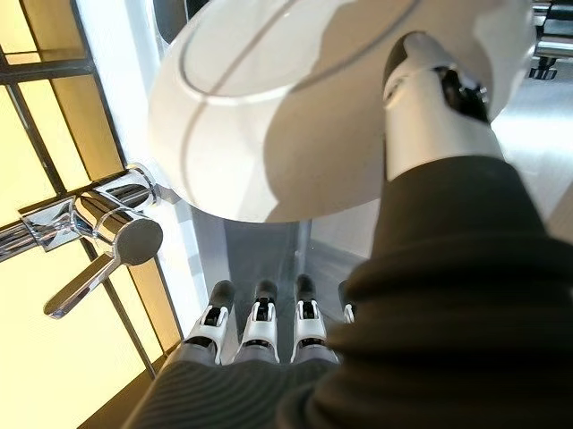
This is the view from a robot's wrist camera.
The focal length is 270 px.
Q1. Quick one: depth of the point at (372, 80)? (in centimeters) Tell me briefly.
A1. Along the camera's viewing axis, the point at (372, 80) is 9 cm out.

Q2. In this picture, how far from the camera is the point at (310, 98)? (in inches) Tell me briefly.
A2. From the lens, the point at (310, 98) is about 4 in away.

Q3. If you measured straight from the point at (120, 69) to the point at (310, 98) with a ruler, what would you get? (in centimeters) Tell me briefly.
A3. The Euclidean distance from the point at (120, 69) to the point at (310, 98) measures 25 cm.

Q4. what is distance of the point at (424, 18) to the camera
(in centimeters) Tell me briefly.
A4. The point at (424, 18) sits 9 cm from the camera.

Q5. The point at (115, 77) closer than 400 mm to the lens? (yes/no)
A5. Yes.

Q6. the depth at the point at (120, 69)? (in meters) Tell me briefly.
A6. Measured from the camera, the point at (120, 69) is 0.26 m away.

